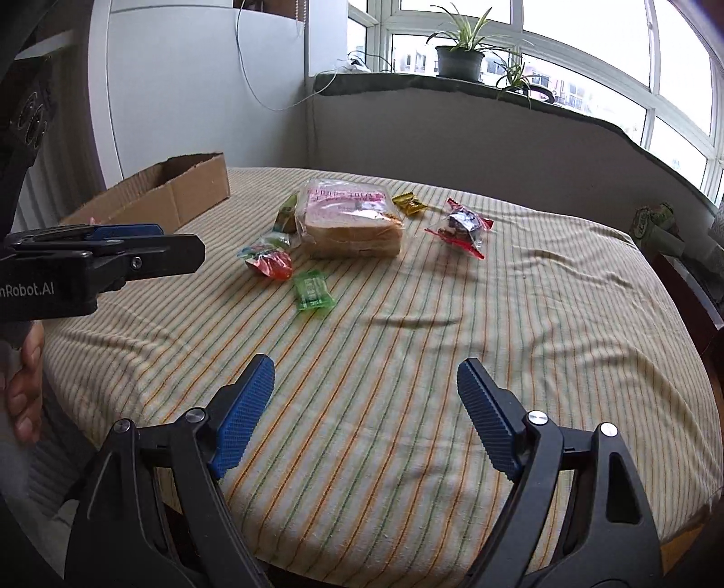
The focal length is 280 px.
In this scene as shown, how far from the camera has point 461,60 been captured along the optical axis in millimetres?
561

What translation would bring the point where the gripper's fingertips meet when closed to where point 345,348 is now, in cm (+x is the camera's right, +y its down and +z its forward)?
(-1.2, 0.0, 3.1)

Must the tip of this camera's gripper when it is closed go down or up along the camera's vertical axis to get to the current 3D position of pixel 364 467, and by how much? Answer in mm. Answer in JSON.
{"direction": "down", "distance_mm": 46}

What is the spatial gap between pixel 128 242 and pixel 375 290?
0.16m

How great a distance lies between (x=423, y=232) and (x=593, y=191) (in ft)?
2.33

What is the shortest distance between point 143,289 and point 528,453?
11.00 inches

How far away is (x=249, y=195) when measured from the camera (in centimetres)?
34.5

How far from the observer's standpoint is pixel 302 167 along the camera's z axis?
842 mm

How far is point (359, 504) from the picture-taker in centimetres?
9.3

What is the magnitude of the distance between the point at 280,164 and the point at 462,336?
75.5 centimetres

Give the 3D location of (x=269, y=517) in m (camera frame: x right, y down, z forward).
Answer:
(-0.041, 0.100, 0.084)

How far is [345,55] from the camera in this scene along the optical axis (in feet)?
2.68

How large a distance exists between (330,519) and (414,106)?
82.0 centimetres

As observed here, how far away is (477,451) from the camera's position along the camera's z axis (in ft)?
0.36

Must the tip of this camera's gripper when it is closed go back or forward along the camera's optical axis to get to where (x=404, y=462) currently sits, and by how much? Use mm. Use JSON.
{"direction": "back", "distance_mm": 21}

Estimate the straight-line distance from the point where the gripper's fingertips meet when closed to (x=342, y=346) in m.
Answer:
0.04

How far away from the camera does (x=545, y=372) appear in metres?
0.14

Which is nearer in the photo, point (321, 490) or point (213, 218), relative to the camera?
point (321, 490)

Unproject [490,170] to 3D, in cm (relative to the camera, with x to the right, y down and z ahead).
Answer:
(35.1, -31.8, 66.7)

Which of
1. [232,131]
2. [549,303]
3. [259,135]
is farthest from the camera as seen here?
[259,135]

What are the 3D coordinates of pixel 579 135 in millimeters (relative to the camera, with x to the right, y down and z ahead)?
(585, -406, 496)

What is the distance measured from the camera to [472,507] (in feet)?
0.29

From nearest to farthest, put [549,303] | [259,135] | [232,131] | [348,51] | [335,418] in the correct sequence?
1. [335,418]
2. [549,303]
3. [232,131]
4. [259,135]
5. [348,51]

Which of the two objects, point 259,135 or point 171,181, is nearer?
point 171,181

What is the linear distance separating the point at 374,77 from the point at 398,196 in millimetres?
558

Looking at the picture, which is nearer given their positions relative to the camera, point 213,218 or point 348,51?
point 213,218

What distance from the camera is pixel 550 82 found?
899 millimetres
